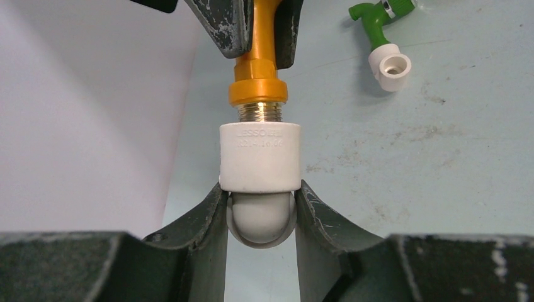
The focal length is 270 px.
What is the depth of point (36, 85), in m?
0.533
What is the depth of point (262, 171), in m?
0.110
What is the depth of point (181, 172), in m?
0.694
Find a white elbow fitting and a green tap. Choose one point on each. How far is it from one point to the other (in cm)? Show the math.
White elbow fitting: pixel (390, 63), depth ≈ 31.6 cm
Green tap: pixel (377, 14), depth ≈ 35.0 cm
Gap across the image ≈ 7.6 cm
Depth gap = 35.0 − 31.6 = 3.4 cm
Total distance = √(gap across the image² + depth gap²) = √(7.6² + 3.4²) = 8.3 cm
